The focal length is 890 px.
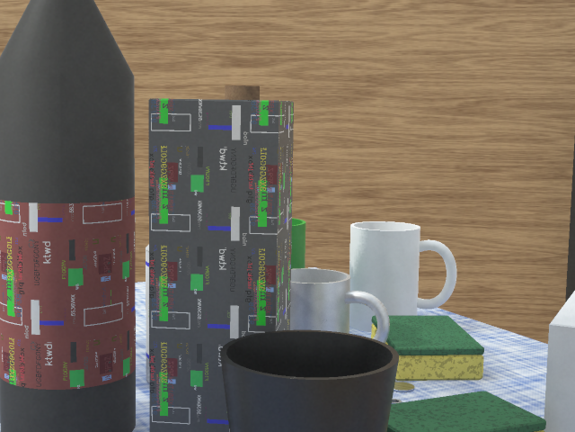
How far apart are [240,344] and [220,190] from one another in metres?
0.079

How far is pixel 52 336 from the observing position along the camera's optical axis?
1.782ft

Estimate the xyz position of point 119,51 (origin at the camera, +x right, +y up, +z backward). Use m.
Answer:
(-0.106, 0.103, -0.561)

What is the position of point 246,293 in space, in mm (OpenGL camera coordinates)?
(-21, -40, -464)

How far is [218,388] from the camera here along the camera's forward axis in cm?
47.2

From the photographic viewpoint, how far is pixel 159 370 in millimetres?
474

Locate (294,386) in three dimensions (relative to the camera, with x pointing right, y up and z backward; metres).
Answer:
(0.003, -0.073, -0.383)

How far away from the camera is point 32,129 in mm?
528

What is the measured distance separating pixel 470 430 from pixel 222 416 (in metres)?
0.141

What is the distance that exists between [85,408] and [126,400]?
3.2 cm

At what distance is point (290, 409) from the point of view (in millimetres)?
386

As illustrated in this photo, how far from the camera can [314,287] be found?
2.297 feet

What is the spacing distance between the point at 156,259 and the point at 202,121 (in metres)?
0.076

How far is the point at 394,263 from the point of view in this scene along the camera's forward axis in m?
0.847

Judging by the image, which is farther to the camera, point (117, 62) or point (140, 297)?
point (140, 297)

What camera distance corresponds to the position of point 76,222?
21.17 inches

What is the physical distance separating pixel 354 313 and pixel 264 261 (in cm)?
42.2

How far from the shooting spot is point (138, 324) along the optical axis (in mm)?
873

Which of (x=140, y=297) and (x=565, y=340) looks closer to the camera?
(x=565, y=340)

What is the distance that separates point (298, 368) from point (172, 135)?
137 mm
